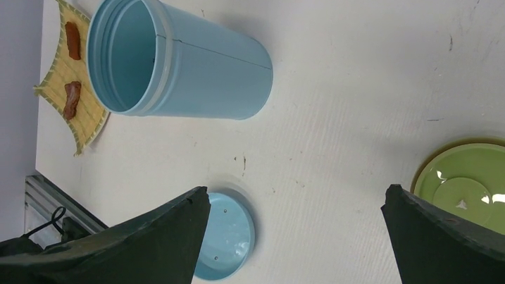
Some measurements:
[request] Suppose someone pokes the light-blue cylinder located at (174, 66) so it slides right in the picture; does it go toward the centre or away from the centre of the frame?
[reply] Toward the centre.
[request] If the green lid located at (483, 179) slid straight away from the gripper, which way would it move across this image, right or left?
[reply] Right.
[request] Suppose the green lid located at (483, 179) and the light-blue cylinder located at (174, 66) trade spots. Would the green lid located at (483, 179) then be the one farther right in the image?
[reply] No.
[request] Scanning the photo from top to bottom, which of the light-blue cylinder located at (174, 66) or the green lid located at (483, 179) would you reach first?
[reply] The light-blue cylinder.
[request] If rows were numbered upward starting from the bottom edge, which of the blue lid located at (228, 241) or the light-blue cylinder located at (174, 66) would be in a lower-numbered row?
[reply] The blue lid.
